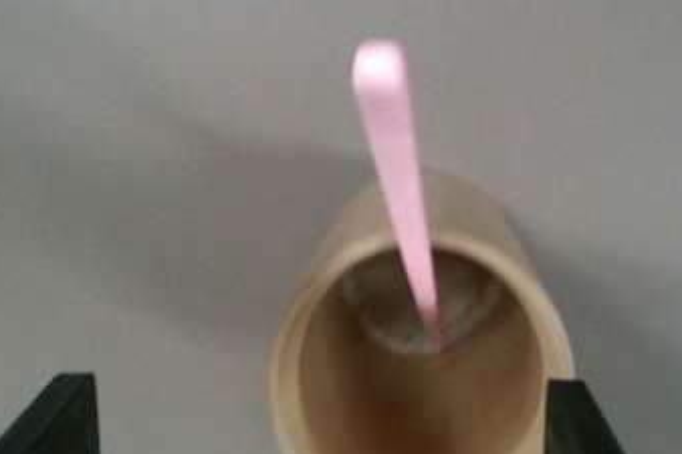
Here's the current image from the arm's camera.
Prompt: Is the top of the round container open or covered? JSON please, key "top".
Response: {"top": "open"}

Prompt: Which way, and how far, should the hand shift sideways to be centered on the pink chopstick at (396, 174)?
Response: Right 1.6 centimeters.

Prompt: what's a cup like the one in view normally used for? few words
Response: holding drinks or small items

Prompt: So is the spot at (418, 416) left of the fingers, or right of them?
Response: Right.

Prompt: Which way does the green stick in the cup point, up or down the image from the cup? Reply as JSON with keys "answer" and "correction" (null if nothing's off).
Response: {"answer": "up", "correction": "the stick is pink, not green"}

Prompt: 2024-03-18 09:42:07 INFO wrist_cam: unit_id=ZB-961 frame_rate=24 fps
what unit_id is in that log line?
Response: The unit_id in the log line is ZB-961.

